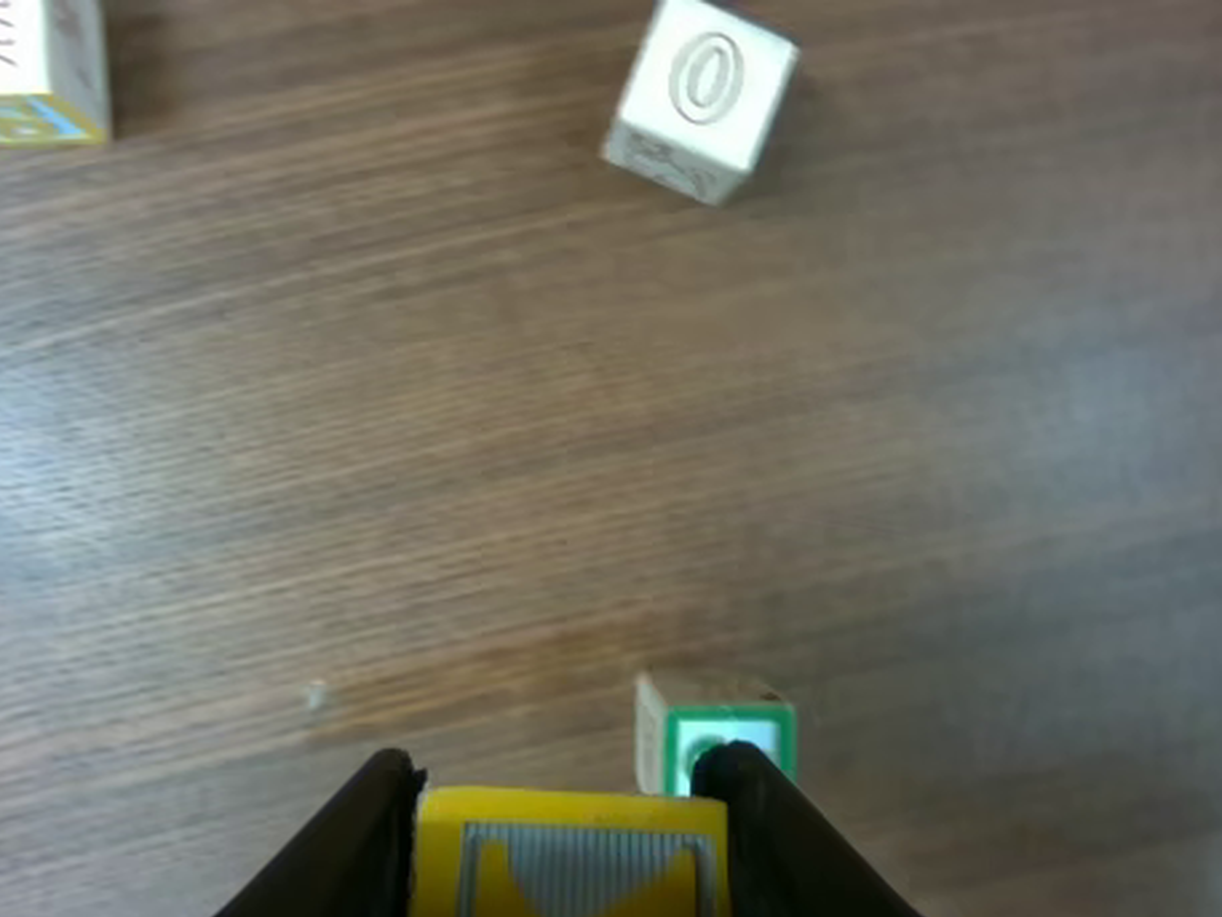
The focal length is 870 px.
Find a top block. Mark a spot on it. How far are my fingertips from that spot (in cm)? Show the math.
Where the fingertips would meet: pixel (558, 790), depth ≈ 9.5 cm
Top block: pixel (712, 70), depth ≈ 18.1 cm
Ahead = object depth − fingertip depth = 18.1 − 9.5 = 8.6 cm
Right of the fingertips ≈ 3.1 cm
Down from the fingertips ≈ -12.0 cm
Distance = √(ahead² + right² + down²) = √(8.6² + 3.1² + (-12.0)²) = 15.1 cm
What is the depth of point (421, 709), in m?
0.214
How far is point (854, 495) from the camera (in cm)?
22.1
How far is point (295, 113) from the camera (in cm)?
20.4
